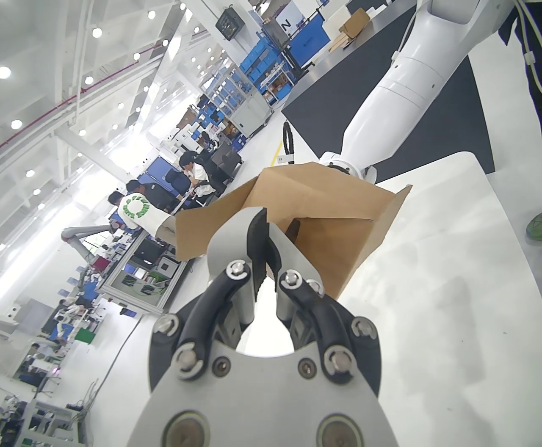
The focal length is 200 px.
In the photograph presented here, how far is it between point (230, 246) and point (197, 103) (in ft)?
27.044

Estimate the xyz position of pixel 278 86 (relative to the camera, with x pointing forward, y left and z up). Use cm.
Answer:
(610.9, -45.3, 429.2)

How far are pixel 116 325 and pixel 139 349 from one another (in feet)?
7.281

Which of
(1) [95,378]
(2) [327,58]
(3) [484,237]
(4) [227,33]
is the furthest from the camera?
(4) [227,33]

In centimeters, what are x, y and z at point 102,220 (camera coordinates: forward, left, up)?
(633.2, 523.2, 16.2)

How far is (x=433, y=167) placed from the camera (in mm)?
472

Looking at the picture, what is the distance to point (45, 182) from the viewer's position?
19.192 ft

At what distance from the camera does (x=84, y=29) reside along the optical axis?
4.204m

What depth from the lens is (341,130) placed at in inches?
39.63

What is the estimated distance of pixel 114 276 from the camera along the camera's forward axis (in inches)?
97.19

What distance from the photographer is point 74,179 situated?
6.111 metres

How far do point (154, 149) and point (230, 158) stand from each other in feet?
12.308

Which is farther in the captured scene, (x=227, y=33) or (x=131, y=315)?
(x=227, y=33)

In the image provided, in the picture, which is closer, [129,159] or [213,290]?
[213,290]

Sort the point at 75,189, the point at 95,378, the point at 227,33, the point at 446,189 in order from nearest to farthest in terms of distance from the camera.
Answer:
the point at 446,189 < the point at 95,378 < the point at 227,33 < the point at 75,189

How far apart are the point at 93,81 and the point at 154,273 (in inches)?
269.78

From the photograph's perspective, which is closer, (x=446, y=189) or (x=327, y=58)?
(x=446, y=189)

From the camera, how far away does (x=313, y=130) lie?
1054 mm

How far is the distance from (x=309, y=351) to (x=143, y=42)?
30.402ft

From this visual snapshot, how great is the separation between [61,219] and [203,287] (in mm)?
6812

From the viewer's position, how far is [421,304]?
338 mm

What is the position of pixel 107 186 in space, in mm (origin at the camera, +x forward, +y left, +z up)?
(6405, 5110, 1270)

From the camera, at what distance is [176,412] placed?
5.1 cm
